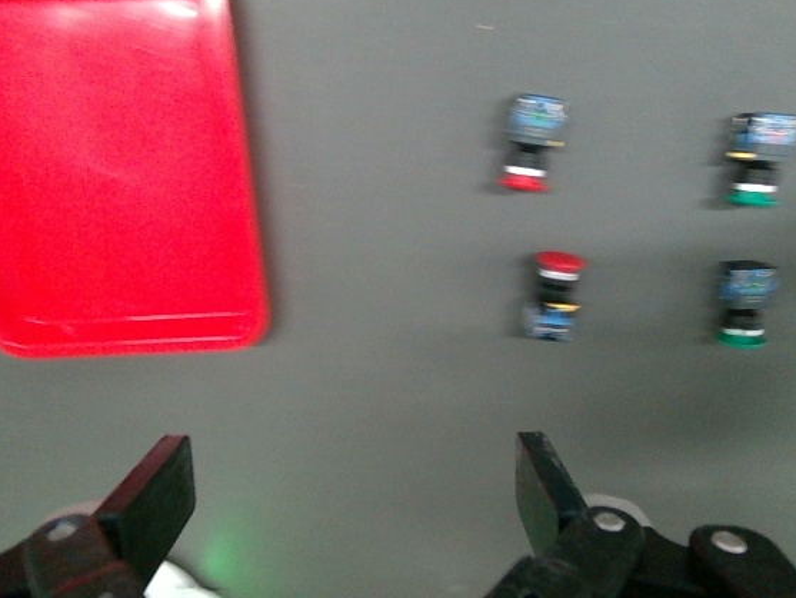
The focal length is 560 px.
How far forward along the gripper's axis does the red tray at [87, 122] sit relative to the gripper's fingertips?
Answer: about 32.6 centimetres
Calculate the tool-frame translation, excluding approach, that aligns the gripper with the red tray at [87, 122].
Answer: 25.3 centimetres to the left, 15.4 centimetres up
